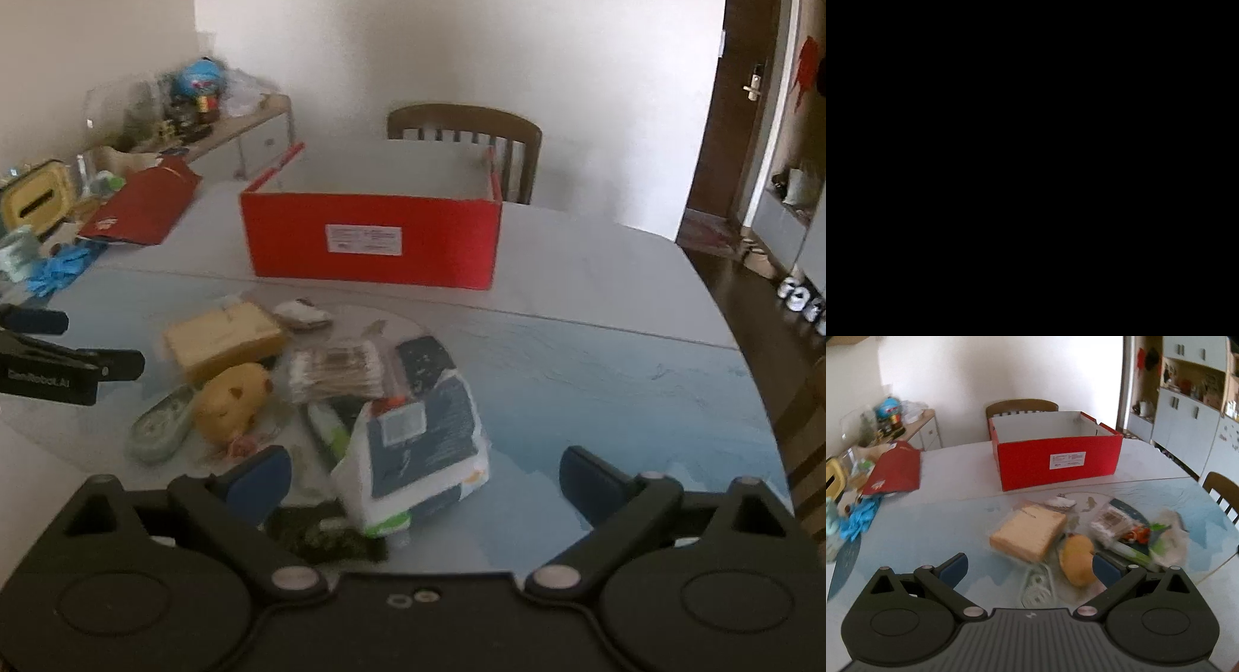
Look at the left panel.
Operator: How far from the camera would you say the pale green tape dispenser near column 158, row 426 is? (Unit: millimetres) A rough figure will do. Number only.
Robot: 315
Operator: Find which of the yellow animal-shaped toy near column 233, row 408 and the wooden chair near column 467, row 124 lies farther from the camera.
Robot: wooden chair
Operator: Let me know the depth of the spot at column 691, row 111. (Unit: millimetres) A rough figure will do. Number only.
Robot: 980
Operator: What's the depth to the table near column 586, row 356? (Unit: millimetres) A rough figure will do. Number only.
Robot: 399
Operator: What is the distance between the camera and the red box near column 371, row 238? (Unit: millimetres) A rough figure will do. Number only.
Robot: 452
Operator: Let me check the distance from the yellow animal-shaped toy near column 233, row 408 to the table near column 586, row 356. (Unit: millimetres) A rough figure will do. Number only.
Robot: 313
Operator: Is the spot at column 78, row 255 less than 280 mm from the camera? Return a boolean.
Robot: false
